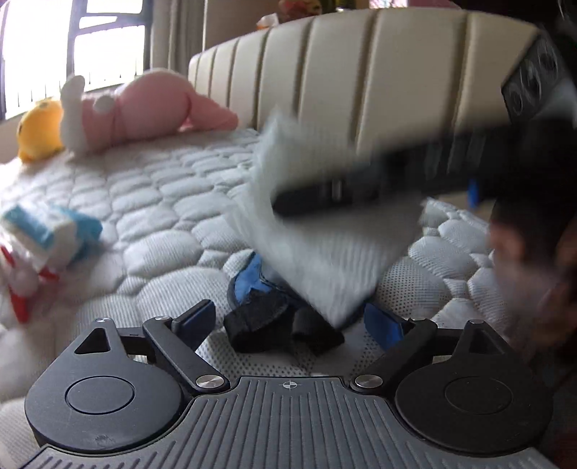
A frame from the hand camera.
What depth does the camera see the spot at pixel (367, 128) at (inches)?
18.1in
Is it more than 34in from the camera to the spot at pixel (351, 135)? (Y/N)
N
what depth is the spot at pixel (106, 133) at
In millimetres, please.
529mm
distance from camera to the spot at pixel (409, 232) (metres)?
0.125m
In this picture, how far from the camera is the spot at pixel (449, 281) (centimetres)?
19.6cm
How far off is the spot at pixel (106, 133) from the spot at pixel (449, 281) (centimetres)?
74.2cm
